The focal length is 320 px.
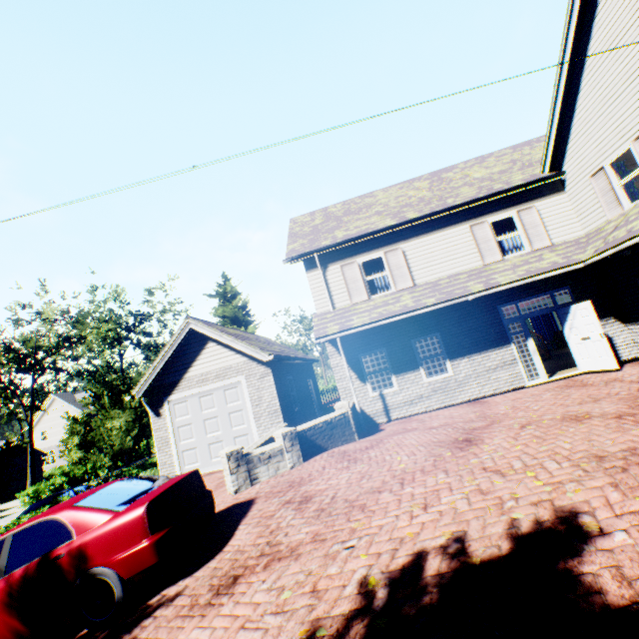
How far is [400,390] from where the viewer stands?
11594 mm

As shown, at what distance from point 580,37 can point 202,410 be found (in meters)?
17.4

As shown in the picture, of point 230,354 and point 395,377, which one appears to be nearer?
point 395,377

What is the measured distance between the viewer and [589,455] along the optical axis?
4199 millimetres

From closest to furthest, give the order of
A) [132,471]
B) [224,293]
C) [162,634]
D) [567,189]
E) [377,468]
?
1. [162,634]
2. [377,468]
3. [567,189]
4. [132,471]
5. [224,293]

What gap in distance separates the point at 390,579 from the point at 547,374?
11896 millimetres

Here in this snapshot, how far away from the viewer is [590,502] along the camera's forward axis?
10.6 feet

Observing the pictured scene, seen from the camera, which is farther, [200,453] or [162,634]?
[200,453]

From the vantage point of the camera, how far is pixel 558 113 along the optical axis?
413 inches

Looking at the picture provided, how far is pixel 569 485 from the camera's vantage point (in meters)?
3.63

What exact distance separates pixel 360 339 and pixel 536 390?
585 centimetres

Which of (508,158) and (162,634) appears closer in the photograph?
(162,634)

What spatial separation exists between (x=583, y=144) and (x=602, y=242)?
3424mm

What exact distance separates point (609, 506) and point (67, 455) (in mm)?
35152

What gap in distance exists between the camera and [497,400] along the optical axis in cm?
1014

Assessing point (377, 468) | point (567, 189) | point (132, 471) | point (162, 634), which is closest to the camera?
point (162, 634)

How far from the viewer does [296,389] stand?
15.4 meters

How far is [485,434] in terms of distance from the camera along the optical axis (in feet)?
21.1

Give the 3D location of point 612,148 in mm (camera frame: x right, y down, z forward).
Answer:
(8663, -5062, 9445)

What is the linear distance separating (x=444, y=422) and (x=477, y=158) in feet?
50.4

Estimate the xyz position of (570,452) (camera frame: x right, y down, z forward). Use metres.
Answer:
(3.50, 1.86, 4.45)

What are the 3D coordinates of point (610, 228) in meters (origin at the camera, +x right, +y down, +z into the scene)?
(8.90, -2.79, 9.77)

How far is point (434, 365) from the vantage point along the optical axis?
39.0ft
